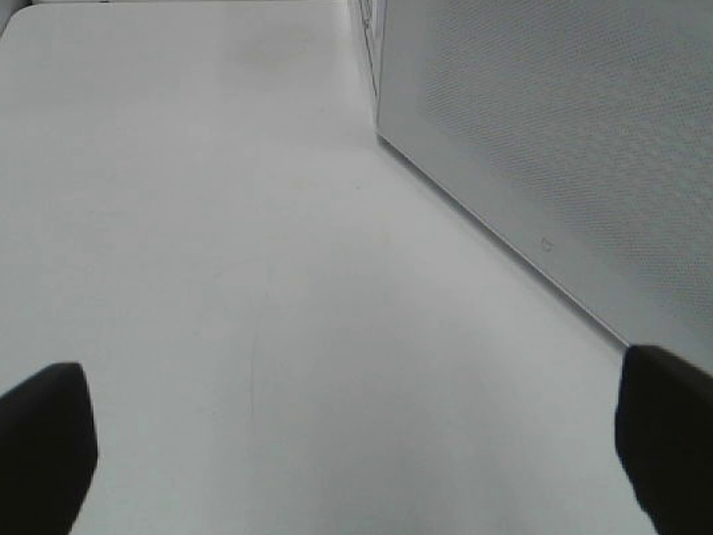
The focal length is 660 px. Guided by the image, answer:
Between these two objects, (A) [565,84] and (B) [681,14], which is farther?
(A) [565,84]

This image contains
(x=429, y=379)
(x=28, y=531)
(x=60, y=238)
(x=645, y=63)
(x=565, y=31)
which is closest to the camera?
(x=28, y=531)

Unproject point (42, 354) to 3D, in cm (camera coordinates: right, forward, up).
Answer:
(-19.4, 41.1, -5.3)

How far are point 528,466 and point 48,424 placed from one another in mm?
316

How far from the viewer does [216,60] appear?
1.998 feet

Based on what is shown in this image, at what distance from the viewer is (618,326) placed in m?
0.418

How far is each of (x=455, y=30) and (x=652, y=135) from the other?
0.141m

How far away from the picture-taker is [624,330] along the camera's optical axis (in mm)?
415

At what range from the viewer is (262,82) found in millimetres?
590

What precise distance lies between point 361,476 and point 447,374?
83 mm

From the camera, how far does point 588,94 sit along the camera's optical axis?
34.6 centimetres

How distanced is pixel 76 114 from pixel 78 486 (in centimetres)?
50.9

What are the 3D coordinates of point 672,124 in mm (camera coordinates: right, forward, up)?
(150, 314, 68)

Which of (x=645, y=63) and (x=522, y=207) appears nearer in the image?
(x=645, y=63)

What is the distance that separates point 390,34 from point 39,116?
310mm

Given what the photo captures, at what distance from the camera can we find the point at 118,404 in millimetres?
391

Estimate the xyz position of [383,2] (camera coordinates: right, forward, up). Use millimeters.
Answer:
(19, 454, 187)

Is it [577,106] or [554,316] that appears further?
[554,316]

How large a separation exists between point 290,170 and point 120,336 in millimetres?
183

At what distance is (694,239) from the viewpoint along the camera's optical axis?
1.098 ft

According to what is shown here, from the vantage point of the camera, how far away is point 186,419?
38.6 centimetres

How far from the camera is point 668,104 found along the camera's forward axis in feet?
1.021

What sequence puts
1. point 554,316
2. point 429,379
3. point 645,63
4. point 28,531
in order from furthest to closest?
point 554,316, point 429,379, point 645,63, point 28,531
